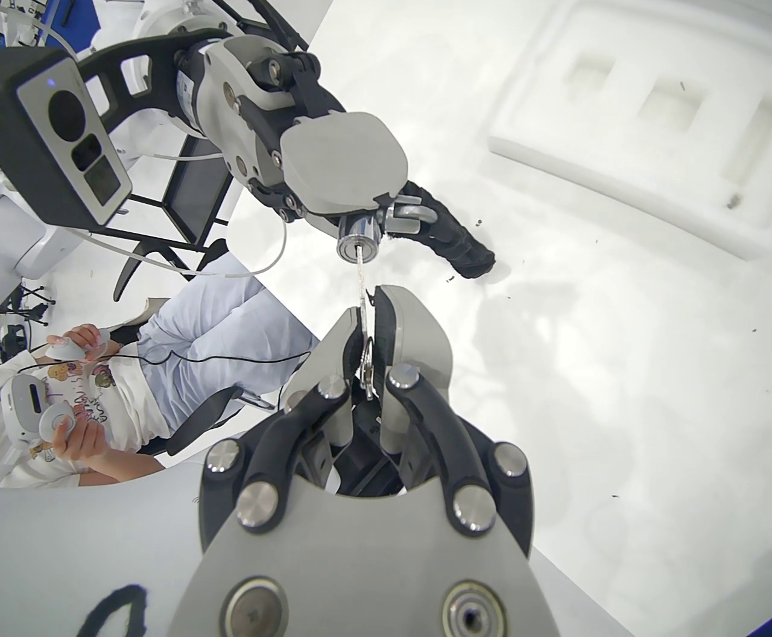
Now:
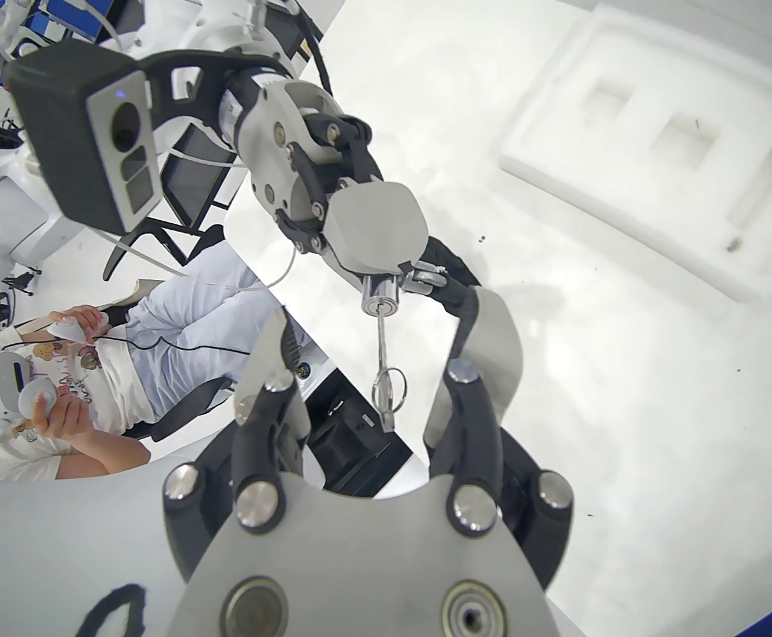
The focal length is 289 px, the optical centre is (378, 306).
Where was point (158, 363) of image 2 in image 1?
[170, 377]
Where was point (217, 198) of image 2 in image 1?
[219, 214]
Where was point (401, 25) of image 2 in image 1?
[383, 26]
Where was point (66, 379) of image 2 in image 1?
[81, 398]
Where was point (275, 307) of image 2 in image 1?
[282, 313]
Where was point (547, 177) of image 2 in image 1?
[537, 153]
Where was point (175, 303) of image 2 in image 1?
[183, 317]
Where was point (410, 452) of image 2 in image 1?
hidden
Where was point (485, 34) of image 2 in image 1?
[464, 25]
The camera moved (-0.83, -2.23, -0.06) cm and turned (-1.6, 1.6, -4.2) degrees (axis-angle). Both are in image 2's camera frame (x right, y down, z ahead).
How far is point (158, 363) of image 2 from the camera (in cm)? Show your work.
Match in image 1: (170, 377)
Lens distortion: small
Without the rotation = (170, 377) rotated by (1.6, -1.6, 4.2) degrees = (154, 354)
Disparity in y = 354 - 363 = -9 px, too small to triangulate
Estimated depth ~ 67.4 cm
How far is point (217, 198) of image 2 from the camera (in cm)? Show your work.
Match in image 1: (219, 214)
Lens distortion: small
Without the rotation = (219, 214) rotated by (1.6, -1.6, 4.2) degrees = (214, 191)
Disparity in y = 191 - 198 = -7 px, too small to triangulate
Estimated depth ~ 145.6 cm
